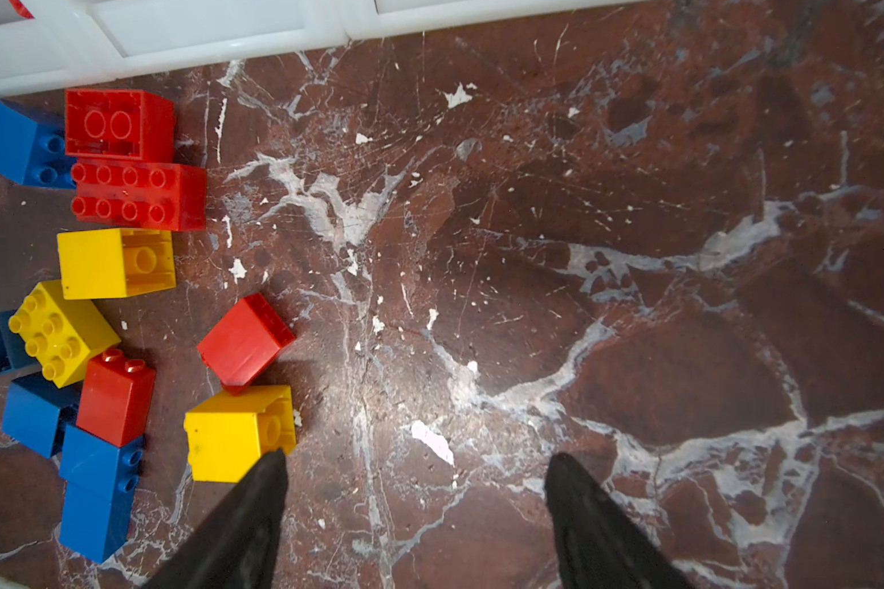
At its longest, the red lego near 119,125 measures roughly 5 cm.
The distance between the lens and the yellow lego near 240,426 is 18 cm.
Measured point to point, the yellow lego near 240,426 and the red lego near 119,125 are 15 cm apart.
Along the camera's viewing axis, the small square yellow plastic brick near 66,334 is 21 cm out.
